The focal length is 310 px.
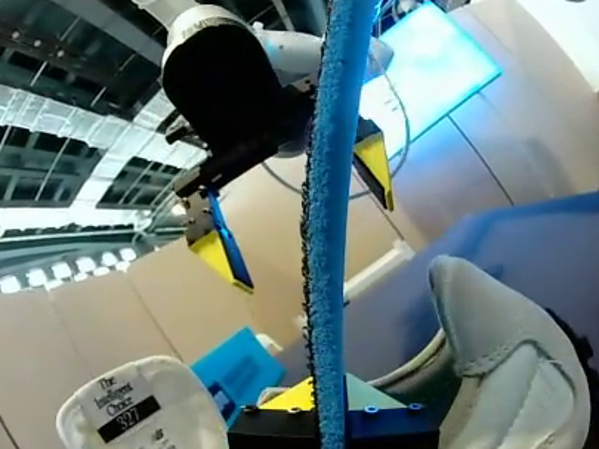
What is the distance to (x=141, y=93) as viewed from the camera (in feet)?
14.054

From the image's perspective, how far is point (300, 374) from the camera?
0.563 metres

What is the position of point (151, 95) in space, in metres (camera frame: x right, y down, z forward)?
(-2.356, -2.067, 4.250)

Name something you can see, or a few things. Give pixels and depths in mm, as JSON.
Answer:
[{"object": "insole", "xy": [330, 189], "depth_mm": 59}]

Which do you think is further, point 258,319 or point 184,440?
point 258,319

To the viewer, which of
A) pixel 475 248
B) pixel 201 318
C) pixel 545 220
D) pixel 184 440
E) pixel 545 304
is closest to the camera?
pixel 184 440

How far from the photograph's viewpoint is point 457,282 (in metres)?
0.093

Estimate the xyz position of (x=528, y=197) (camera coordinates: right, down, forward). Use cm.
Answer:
(158.0, -23.6, 175.5)

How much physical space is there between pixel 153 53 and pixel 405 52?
12.840 ft

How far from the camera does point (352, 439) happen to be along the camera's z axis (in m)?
0.064

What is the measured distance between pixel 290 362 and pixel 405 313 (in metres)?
0.367

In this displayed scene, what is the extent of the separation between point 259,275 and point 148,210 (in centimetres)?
507.4

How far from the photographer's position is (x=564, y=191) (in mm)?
1682

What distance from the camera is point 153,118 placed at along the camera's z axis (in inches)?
181.04

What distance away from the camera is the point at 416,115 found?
5.513 feet

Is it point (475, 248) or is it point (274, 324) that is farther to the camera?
point (274, 324)

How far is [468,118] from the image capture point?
1829 millimetres

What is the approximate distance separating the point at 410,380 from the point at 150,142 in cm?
581.0
